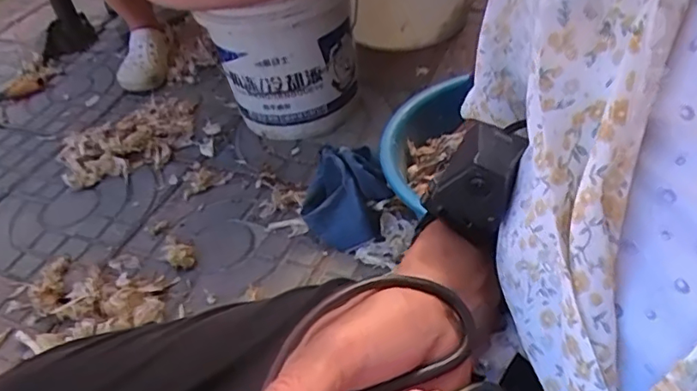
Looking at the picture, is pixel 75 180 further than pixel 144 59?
No

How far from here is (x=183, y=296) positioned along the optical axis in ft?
2.48

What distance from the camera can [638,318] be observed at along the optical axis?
19.9 centimetres

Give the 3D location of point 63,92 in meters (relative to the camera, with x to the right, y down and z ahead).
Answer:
(-0.544, -0.197, 1.080)

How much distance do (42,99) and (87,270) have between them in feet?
1.37

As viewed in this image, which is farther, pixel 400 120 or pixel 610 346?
pixel 400 120

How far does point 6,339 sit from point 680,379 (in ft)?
2.60

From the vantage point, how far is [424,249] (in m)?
0.28

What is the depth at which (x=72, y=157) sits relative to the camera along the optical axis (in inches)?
36.69

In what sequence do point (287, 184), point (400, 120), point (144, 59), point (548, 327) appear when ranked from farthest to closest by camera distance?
1. point (144, 59)
2. point (287, 184)
3. point (400, 120)
4. point (548, 327)

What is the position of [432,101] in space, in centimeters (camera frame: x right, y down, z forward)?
(11.8, -13.3, 80.2)

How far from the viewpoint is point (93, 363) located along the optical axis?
0.26 metres

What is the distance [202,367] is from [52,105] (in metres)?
0.97

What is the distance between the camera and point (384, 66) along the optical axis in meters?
1.02

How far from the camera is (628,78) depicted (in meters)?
0.18

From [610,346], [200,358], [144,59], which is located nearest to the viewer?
[610,346]

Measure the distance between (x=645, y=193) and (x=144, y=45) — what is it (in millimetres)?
982

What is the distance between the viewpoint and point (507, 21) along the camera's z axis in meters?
0.33

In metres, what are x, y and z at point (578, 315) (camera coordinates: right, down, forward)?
(0.081, 0.043, 0.201)

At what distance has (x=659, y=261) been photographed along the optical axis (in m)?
0.20

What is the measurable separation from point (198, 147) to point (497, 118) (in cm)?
68.6

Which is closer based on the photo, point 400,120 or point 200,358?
point 200,358

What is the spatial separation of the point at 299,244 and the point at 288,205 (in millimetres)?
73
